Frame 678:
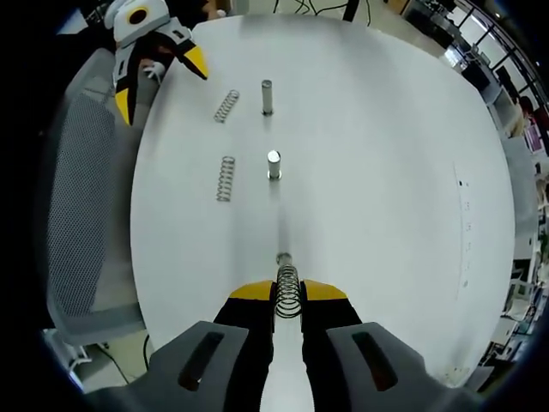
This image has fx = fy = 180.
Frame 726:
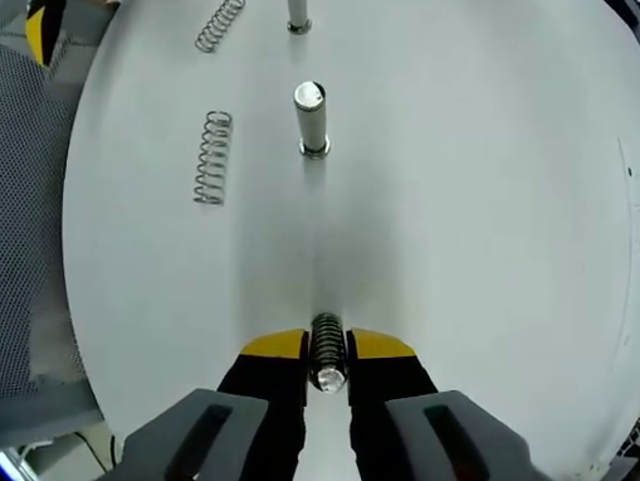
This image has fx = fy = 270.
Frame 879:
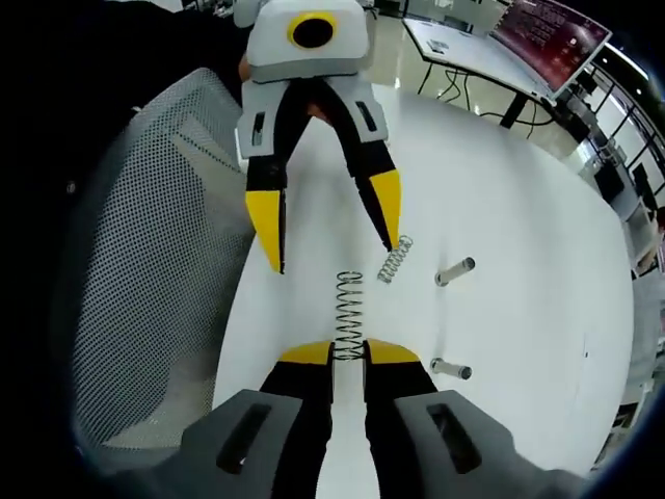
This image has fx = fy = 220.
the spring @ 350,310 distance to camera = 21 cm.
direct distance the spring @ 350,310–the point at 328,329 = 3 cm.
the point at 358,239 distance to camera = 24 cm.
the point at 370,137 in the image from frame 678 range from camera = 23 cm.
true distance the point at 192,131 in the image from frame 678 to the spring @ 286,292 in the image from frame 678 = 23 cm.
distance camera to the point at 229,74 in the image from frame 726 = 14 cm.
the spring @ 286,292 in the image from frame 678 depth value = 11 cm.
